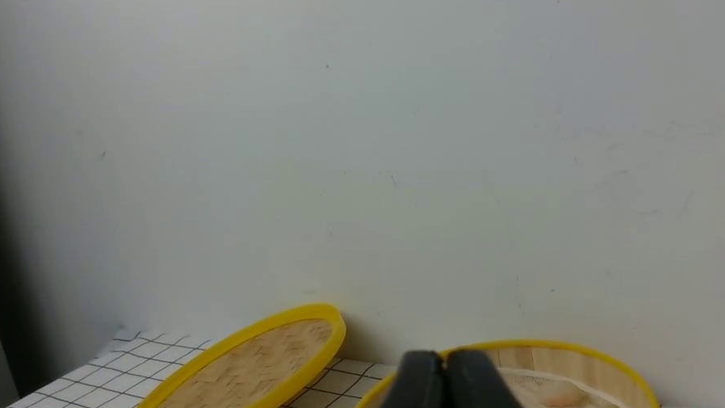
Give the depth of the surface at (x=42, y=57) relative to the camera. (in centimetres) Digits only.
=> 105.0
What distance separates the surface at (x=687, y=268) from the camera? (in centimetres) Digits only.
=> 62.6
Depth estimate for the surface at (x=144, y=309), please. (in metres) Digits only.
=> 1.119
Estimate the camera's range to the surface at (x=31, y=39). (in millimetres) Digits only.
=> 1050
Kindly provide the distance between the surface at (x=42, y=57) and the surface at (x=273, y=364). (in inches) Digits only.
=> 21.4
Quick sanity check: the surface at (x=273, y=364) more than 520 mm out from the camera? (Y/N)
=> Y
